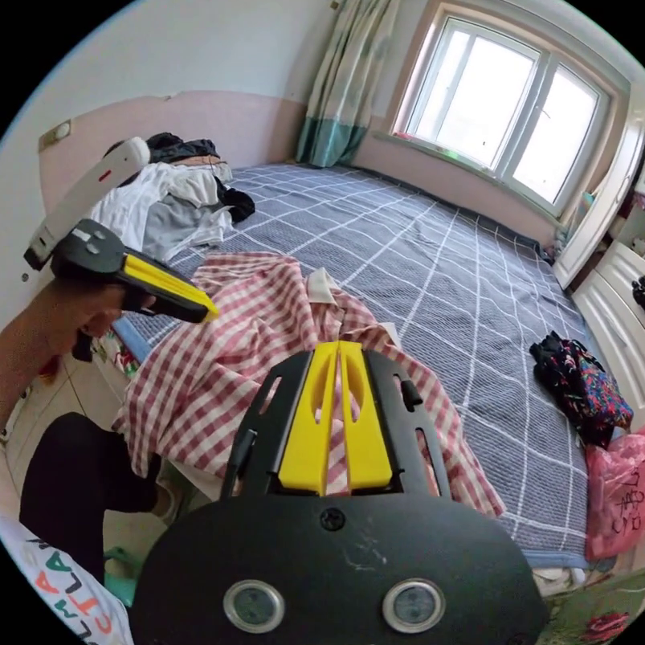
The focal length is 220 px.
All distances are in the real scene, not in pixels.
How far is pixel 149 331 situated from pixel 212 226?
35.2 centimetres

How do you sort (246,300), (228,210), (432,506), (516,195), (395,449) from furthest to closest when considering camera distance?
(516,195) > (228,210) > (246,300) > (395,449) > (432,506)

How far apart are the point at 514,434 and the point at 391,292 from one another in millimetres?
416

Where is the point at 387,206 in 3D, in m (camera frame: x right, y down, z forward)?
(0.312, -0.595, 1.034)

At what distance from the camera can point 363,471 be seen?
56mm

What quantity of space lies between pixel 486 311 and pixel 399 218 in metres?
0.611

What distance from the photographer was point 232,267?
45.8cm

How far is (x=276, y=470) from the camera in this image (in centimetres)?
5.8

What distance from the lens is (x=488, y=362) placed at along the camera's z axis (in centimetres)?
41.2

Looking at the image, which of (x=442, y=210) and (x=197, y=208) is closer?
(x=197, y=208)

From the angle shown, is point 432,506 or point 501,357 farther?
point 501,357

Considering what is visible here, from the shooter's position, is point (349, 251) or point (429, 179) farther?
point (429, 179)

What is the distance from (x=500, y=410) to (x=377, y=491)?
43.5cm

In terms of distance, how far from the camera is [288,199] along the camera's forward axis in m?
0.861

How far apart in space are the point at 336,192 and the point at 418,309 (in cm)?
85.6

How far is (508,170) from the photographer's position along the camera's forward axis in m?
1.081

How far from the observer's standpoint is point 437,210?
1248mm

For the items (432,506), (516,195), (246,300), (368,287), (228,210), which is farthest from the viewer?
(516,195)

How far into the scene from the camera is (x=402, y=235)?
2.628 ft

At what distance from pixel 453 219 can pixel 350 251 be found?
1.027 metres

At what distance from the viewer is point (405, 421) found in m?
0.070

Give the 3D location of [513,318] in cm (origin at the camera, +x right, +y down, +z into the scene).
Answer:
(60.6, -2.8, 55.6)

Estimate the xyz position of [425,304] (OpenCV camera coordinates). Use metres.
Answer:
(0.252, -0.048, 0.520)
